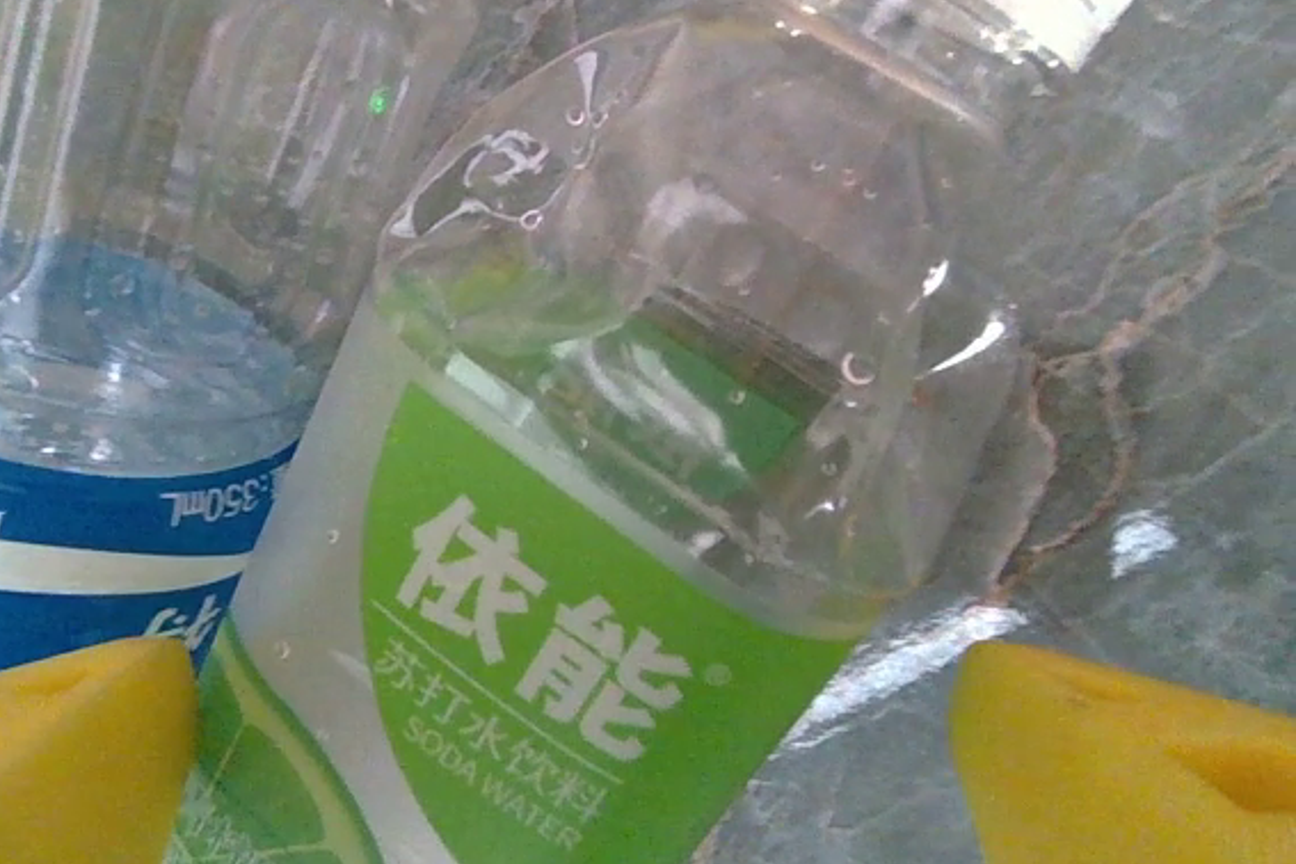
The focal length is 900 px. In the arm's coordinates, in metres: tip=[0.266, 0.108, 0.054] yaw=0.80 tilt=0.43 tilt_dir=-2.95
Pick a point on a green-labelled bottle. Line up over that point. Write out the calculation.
Green-labelled bottle: at (613, 490)
Where the gripper would land: (577, 680)
Offset right in the picture: about 0.010 m
Offset up in the picture: about 0.029 m
Picture right, in the arm's axes = (cos(yaw), sin(yaw)) = (cos(0.80), sin(0.80)) = (0.697, 0.717)
Picture up, in the arm's axes = (-sin(yaw), cos(yaw)) = (-0.717, 0.697)
Move = offset right * picture right + offset up * picture up = 0.010 * (0.697, 0.717) + 0.029 * (-0.717, 0.697) = (-0.014, 0.027) m
Goal = tip + move = (0.266, 0.108) + (-0.014, 0.027) = (0.252, 0.135) m
Distance to move = sqrt((-0.014)^2 + 0.027^2) = 0.030 m
Lined up to begin with (within 0.02 m)? 0.030 >= 0.02, so no
